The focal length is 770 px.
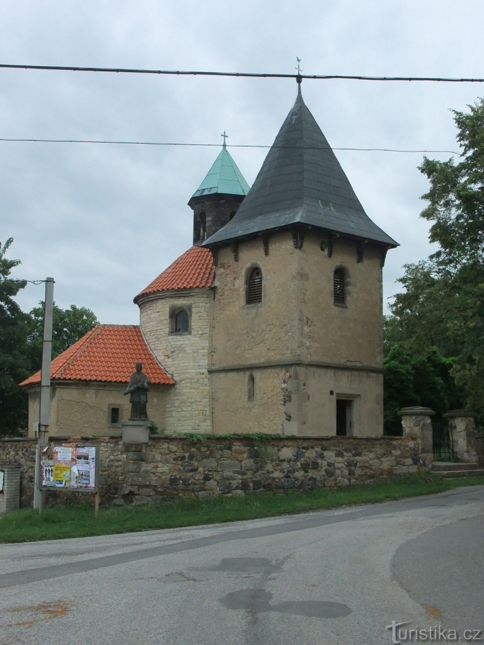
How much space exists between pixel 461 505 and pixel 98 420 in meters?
13.9

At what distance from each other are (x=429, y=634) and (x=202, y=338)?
21.9 metres

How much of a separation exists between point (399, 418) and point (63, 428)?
20341 mm

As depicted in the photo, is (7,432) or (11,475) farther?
(7,432)

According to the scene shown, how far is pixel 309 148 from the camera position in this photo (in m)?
25.1

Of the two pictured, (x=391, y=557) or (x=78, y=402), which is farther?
(x=78, y=402)

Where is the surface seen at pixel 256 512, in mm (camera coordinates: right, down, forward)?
(320, 4177, 16893)

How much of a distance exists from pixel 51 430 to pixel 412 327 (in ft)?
42.9

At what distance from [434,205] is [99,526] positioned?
17324mm

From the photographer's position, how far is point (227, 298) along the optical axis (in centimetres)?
2713

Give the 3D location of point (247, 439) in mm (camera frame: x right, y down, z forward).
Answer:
(135, 2962, 19427)

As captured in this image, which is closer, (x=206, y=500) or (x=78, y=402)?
(x=206, y=500)

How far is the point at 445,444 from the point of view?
84.9 ft

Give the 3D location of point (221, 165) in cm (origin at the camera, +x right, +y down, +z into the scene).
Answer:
(-97, -744, 3677)

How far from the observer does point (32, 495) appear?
2136 centimetres

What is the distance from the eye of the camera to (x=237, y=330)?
2637 centimetres

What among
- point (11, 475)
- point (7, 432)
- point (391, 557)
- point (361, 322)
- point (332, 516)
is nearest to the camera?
point (391, 557)

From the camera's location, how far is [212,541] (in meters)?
12.3

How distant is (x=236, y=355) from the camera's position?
26237 mm

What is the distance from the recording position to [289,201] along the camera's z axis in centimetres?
2639

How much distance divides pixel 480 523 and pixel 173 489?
305 inches

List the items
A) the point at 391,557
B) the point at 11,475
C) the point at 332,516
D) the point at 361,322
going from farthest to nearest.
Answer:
the point at 361,322
the point at 11,475
the point at 332,516
the point at 391,557

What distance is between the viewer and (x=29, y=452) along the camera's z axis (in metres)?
21.9
